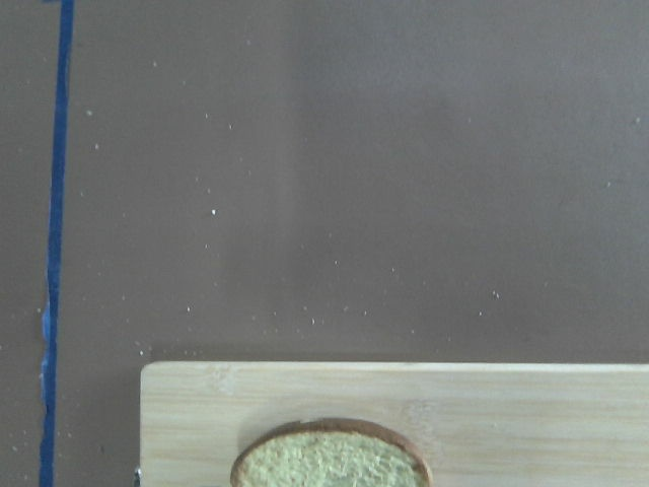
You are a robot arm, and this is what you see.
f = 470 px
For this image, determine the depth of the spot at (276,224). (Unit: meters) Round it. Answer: Roughly 0.29 meters.
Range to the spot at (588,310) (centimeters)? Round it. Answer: It's roughly 26 centimeters from the lens.
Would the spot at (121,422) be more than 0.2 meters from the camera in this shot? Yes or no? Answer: Yes.
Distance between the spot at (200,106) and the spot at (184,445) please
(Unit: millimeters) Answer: approx 206 millimeters
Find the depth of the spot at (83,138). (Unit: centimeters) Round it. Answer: That's 31 centimeters.
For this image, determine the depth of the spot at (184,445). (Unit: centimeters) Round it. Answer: That's 27 centimeters.
